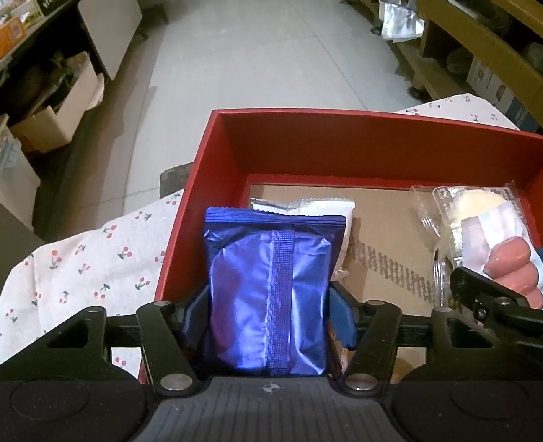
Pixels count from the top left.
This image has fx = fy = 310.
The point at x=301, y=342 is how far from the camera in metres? 0.131 meters
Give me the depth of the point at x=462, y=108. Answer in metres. 0.291 meters
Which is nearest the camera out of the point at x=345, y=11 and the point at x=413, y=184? the point at x=413, y=184
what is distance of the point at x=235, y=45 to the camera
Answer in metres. 0.989 meters
